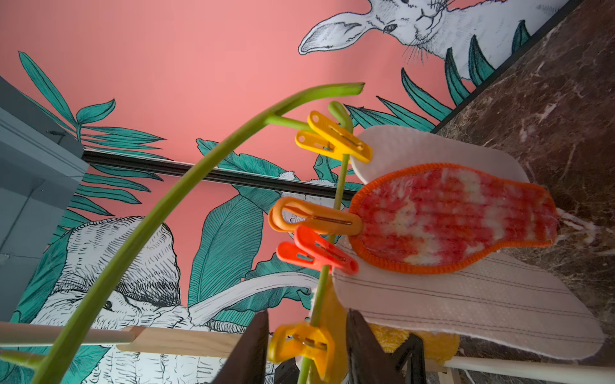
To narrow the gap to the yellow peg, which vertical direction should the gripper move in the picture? down
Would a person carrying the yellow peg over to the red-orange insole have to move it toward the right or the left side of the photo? right
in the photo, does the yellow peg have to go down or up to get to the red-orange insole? up
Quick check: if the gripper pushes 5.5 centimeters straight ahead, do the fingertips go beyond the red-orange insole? Nope.
